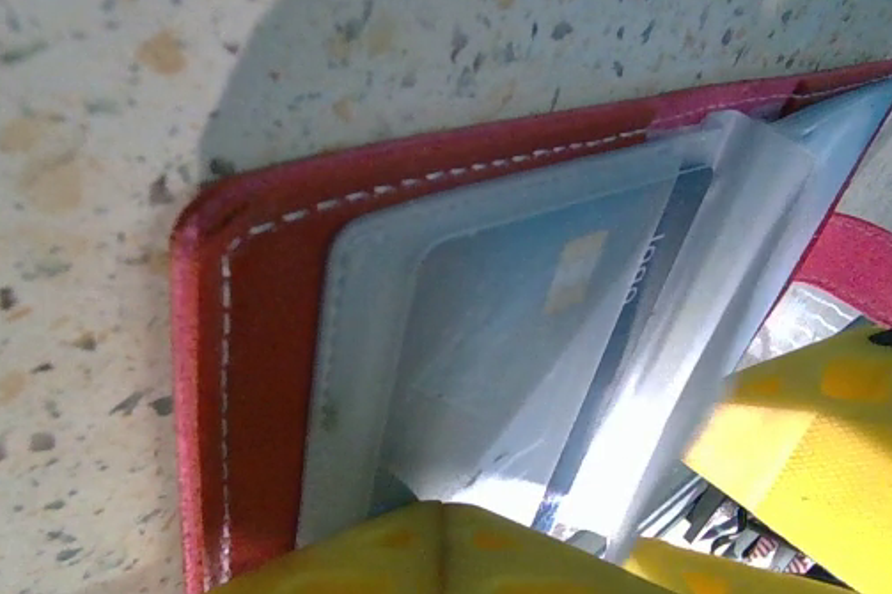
Question: Should you shift left or right to be lined up with the grey card at [564, 288]?
Answer: right

Question: How far away does the grey card at [564, 288] sit from the point where this was shot? In centimetres, please.
Answer: ~8.9cm

